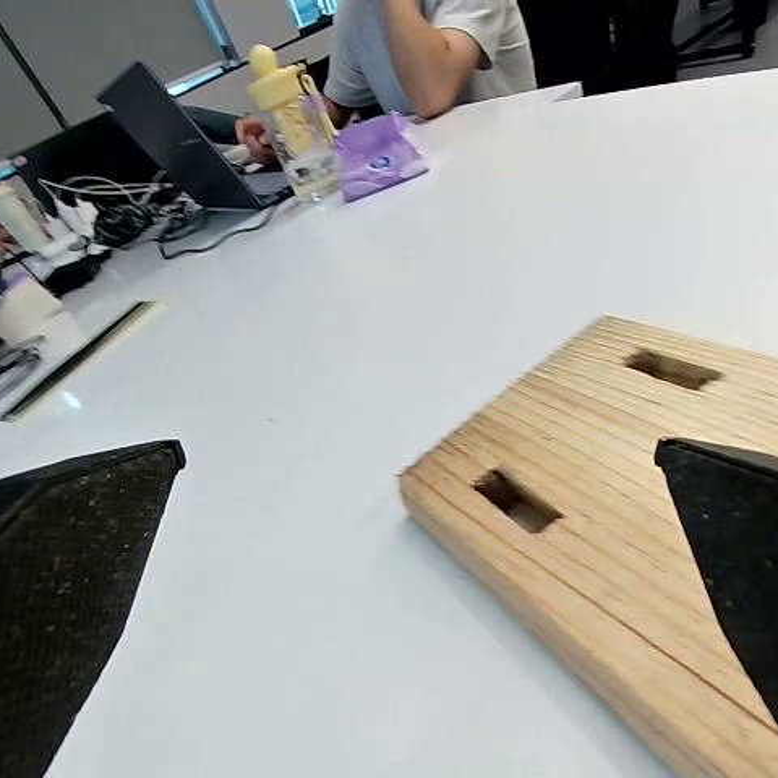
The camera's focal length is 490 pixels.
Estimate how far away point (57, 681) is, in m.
0.064
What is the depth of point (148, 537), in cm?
8.6
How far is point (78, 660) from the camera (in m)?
0.068
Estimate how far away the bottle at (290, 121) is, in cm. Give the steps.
Real span ≈ 8.1 cm
Edges: (268, 131), (323, 107)
Apparent span = √((323 − 268)² + (131 − 107)²) = 60 px
Depth = focal length × real span / apparent span = 490 × 8.1 / 60 = 66.2 cm
